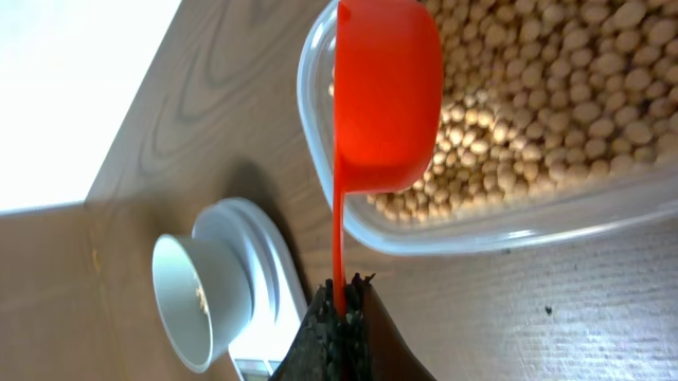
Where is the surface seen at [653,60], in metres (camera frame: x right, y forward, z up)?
(0.095, 0.102, 0.038)

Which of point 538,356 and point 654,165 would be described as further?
point 538,356

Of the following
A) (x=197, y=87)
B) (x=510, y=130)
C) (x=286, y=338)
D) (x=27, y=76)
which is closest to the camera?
(x=510, y=130)

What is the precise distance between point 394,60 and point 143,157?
572 mm

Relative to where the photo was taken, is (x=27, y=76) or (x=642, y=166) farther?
(x=27, y=76)

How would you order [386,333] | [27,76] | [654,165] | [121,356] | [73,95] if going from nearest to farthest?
[386,333] → [654,165] → [27,76] → [73,95] → [121,356]

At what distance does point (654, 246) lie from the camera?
0.144 m

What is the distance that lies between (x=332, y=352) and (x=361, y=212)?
102 millimetres

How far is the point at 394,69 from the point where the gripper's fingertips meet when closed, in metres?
0.071

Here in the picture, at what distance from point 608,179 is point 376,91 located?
0.078 metres

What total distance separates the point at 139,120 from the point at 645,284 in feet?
2.038

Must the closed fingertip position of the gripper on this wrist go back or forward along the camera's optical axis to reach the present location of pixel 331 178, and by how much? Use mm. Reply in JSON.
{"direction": "forward", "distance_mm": 75}

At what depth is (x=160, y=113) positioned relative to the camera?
48.7 centimetres

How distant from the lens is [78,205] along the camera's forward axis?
94.9 cm

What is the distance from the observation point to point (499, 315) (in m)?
0.194

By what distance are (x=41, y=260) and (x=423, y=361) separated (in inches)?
40.22

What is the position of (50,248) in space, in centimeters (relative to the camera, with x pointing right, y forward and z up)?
(-73.9, 88.2, -15.4)

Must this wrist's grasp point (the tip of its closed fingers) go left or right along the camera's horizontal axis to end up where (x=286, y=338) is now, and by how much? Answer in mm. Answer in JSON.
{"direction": "left", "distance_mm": 44}

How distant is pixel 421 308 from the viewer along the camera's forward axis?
23.0 centimetres

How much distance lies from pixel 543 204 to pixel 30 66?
21.98 inches

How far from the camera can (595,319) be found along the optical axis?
162 millimetres

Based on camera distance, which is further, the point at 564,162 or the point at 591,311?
the point at 591,311

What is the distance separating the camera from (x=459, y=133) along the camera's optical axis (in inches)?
5.56

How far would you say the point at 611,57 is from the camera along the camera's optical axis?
109 mm

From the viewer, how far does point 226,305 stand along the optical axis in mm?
276

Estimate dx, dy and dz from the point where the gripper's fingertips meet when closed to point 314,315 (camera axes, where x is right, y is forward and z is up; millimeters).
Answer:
(-5, -14, 5)

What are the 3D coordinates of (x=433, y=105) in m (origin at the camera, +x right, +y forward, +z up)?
(0.029, 0.102, 0.025)
